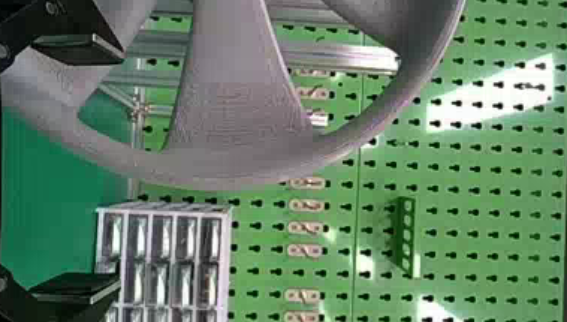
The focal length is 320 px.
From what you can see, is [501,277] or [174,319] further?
[501,277]

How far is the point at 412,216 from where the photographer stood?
677mm

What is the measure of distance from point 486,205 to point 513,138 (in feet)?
0.559

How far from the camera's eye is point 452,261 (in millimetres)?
739

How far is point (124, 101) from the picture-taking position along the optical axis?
1.961ft

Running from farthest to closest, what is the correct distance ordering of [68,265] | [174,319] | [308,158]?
1. [174,319]
2. [68,265]
3. [308,158]

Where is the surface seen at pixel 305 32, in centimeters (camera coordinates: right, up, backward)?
(5.0, 29.0, -73.6)

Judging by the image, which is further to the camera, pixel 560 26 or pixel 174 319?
pixel 560 26

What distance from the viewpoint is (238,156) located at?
0.178 meters

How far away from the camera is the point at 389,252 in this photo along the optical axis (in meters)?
0.731

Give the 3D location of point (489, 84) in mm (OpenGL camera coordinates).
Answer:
(480, 178, -767)

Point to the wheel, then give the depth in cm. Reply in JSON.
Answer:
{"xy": [231, 166], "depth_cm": 16.9}

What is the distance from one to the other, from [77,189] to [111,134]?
0.456ft

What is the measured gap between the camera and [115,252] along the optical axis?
0.537 metres

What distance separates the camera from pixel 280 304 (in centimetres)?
70.6

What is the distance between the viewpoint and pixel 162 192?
27.43 inches

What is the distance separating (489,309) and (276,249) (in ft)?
1.680

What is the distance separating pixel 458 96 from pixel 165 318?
76.9 cm
